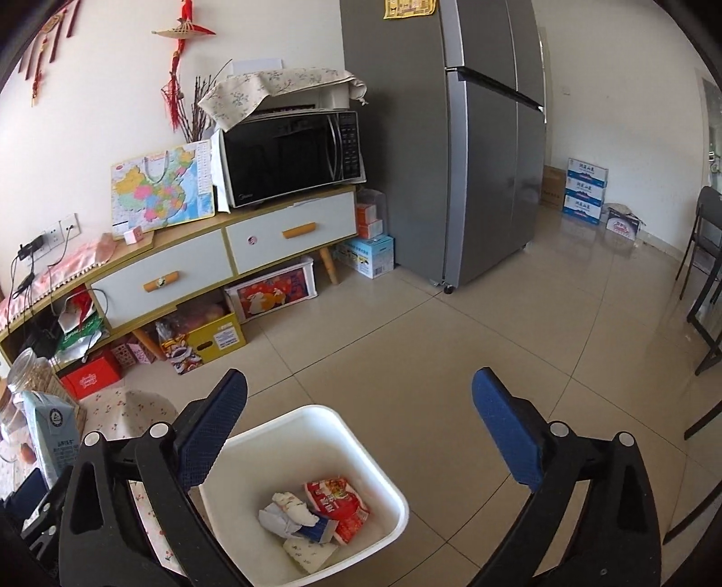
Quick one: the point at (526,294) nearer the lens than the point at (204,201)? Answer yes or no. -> no
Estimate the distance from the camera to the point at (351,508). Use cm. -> 40.5 cm
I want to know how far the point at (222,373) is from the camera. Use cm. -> 76.5 cm
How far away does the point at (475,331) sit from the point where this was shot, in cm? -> 86.4 cm
